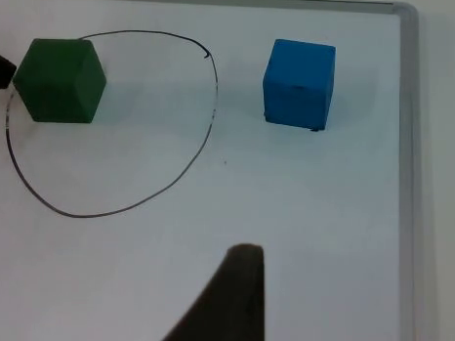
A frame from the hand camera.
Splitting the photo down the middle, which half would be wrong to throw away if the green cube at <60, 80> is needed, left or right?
left
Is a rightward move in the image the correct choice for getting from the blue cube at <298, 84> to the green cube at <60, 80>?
no
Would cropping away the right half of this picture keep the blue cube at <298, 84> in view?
no
